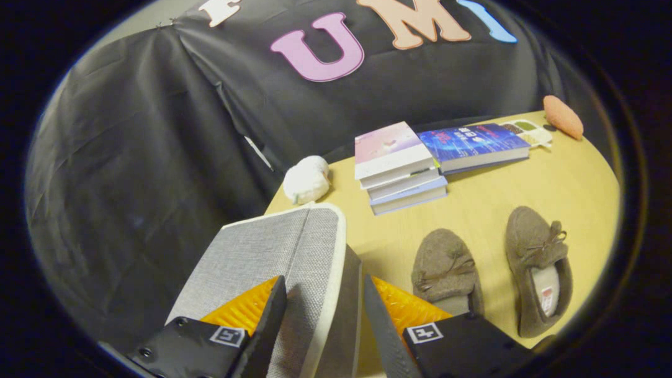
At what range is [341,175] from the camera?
0.63m

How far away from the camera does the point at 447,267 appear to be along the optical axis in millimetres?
192

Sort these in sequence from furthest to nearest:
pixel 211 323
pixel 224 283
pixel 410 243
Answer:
pixel 410 243 > pixel 224 283 > pixel 211 323

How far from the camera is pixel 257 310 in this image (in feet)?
0.28

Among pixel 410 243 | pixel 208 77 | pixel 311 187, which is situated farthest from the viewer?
pixel 208 77

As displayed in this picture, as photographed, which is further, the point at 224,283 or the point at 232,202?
the point at 232,202

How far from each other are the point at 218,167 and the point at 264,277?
660 mm

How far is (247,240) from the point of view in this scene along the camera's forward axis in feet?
0.73

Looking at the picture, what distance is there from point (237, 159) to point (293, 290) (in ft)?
2.44

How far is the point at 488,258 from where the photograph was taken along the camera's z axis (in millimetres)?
234

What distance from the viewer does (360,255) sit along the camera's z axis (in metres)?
0.36

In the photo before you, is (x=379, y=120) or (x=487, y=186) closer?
(x=487, y=186)

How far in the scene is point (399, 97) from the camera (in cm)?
68.6

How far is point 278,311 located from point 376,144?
468 millimetres

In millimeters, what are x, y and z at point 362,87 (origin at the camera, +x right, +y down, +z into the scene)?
(101, -445, 686)

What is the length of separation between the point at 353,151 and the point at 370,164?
46.6cm

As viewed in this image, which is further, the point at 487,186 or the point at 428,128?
the point at 428,128

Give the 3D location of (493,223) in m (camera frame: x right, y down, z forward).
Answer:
(0.279, 0.062, 0.275)

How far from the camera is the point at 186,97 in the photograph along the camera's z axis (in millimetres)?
564

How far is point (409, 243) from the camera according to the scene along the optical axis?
0.34m

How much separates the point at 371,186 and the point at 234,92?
762mm

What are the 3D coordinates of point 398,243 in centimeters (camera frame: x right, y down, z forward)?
(11.4, 11.1, 34.8)

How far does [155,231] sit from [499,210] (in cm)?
83.2
